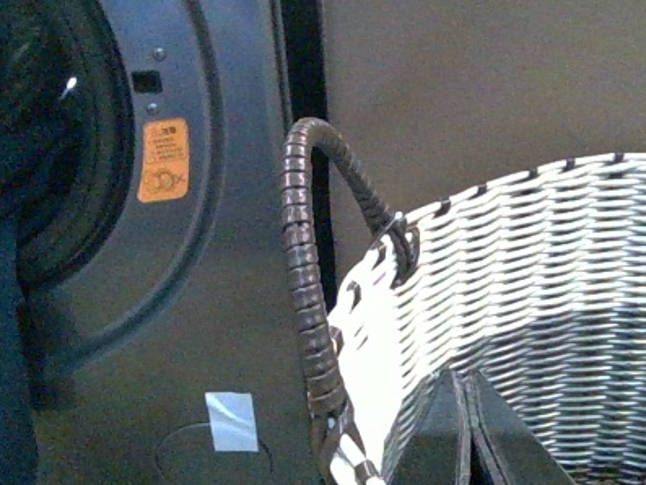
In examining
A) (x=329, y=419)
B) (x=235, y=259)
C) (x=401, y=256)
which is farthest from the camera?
(x=235, y=259)

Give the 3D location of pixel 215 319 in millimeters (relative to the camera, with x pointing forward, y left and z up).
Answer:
(556, 89, -65)

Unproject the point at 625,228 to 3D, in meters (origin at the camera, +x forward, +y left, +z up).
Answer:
(0.453, -0.221, 0.010)

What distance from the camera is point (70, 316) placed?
22.81 inches

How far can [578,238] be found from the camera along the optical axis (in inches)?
17.70

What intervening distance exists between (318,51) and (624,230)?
25.4cm

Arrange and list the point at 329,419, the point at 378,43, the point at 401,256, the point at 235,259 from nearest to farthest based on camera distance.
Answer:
the point at 329,419, the point at 401,256, the point at 378,43, the point at 235,259

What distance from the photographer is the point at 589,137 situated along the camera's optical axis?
0.44 metres

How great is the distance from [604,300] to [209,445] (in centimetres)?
39.5

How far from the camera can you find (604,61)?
0.41m

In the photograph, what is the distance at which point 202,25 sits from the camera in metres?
0.42

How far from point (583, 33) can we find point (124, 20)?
0.30 m

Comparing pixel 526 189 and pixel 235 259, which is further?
pixel 235 259

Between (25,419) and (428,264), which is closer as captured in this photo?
(428,264)

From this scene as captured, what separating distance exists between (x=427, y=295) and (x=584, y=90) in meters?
0.18

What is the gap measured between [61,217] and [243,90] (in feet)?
0.69

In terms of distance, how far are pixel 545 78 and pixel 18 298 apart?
45.1 centimetres

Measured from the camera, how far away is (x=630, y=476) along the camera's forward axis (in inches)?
21.41

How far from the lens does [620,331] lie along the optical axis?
19.26 inches

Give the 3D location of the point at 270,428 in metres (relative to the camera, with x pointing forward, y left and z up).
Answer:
(0.618, 0.048, -0.175)

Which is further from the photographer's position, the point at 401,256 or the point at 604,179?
the point at 604,179

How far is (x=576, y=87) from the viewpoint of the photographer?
42.5 centimetres

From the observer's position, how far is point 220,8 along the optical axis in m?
0.41
